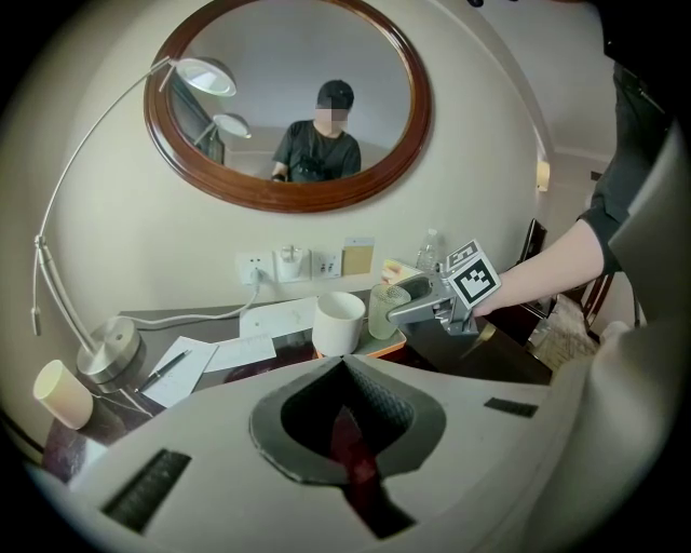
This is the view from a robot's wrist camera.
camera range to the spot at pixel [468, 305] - 20 centimetres.
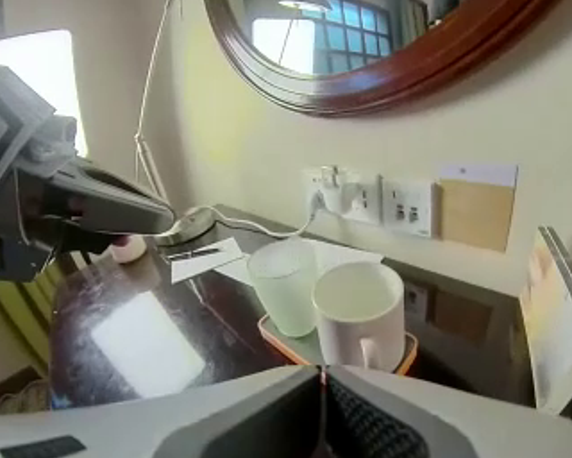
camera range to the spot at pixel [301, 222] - 61 centimetres.
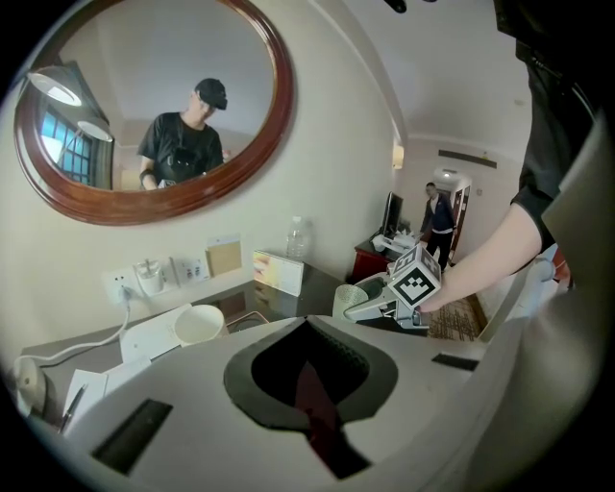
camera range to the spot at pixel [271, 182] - 46 centimetres.
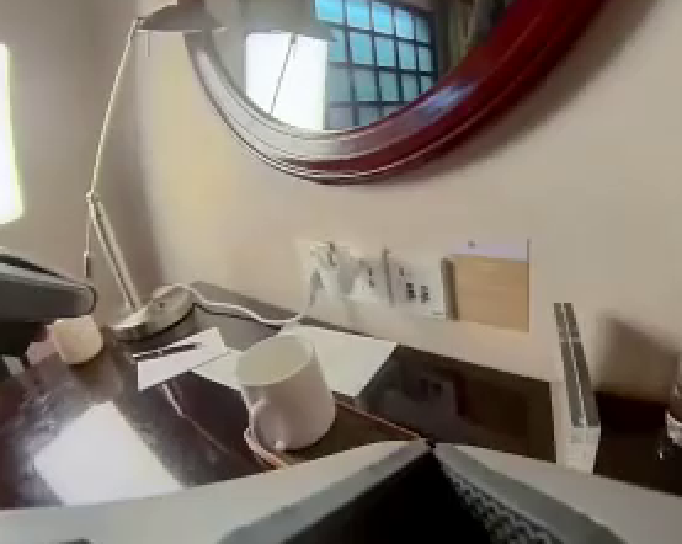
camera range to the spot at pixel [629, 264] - 28 centimetres.
